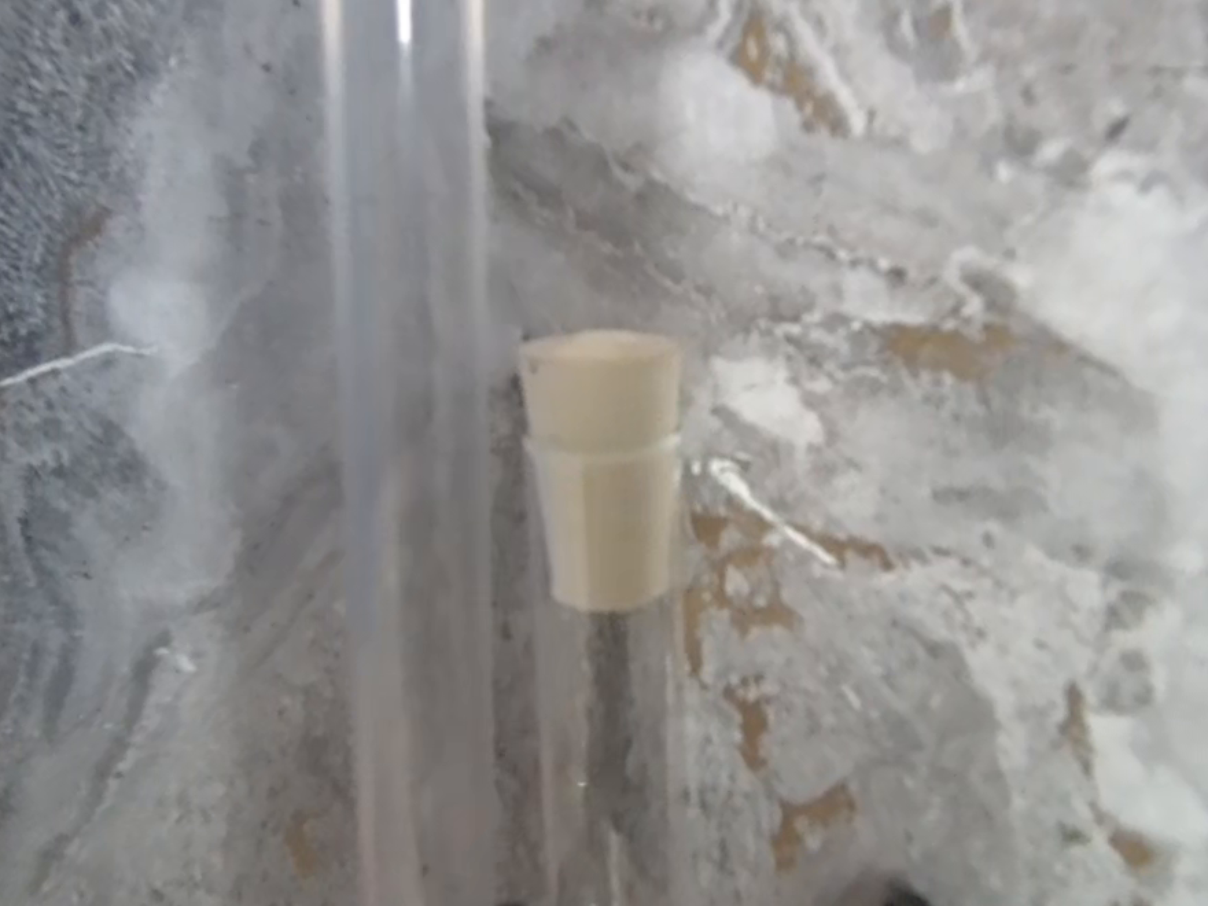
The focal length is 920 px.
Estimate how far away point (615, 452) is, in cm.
9.2
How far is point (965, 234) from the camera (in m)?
0.08
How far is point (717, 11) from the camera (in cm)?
8.2
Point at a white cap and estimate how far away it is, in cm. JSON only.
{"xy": [597, 380], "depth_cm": 9.1}
